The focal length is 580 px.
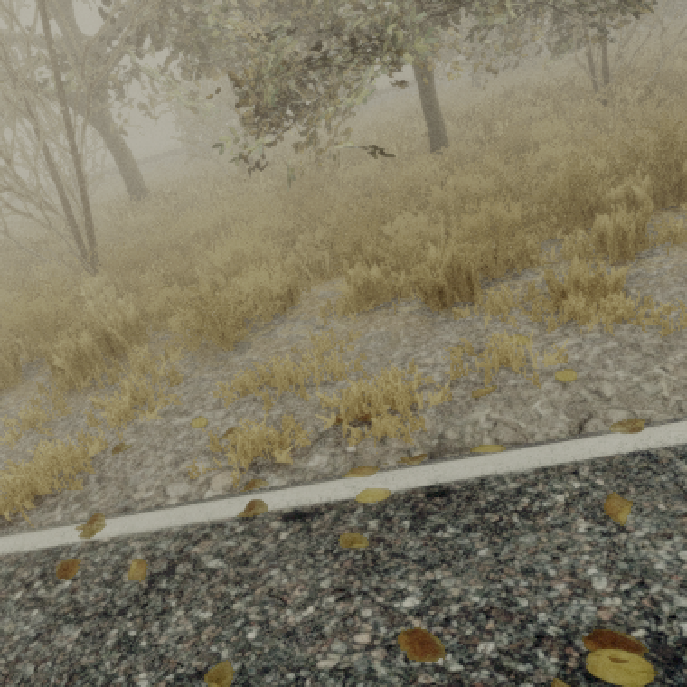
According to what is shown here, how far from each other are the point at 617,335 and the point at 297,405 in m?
1.94

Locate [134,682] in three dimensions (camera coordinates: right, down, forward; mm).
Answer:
(-676, 1098, 1733)

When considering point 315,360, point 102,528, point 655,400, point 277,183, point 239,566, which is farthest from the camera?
point 277,183

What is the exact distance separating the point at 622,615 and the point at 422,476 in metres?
0.96

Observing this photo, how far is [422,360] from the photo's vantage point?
3.86 metres

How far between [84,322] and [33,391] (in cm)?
105

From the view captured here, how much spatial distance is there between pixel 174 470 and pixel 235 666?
1626 mm

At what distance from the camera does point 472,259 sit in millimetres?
4314

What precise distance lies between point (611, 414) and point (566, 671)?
1556mm

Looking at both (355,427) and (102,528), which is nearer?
(102,528)

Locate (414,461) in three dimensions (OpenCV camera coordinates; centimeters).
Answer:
(31, 54, 263)

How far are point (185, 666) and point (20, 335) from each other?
4.98 meters

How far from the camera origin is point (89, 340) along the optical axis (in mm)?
4757

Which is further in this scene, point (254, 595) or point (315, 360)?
point (315, 360)

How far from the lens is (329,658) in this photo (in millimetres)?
1710

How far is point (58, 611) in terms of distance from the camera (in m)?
2.10

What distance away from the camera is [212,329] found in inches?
181

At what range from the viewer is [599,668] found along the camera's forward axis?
1549 mm

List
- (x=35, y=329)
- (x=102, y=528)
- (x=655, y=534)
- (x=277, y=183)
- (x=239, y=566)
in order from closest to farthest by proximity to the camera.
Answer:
(x=655, y=534)
(x=239, y=566)
(x=102, y=528)
(x=35, y=329)
(x=277, y=183)

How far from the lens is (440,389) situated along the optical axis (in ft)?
11.4

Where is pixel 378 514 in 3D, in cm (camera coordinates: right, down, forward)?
(13, 70, 233)

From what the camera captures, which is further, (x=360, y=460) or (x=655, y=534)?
(x=360, y=460)

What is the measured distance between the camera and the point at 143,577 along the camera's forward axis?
218 centimetres
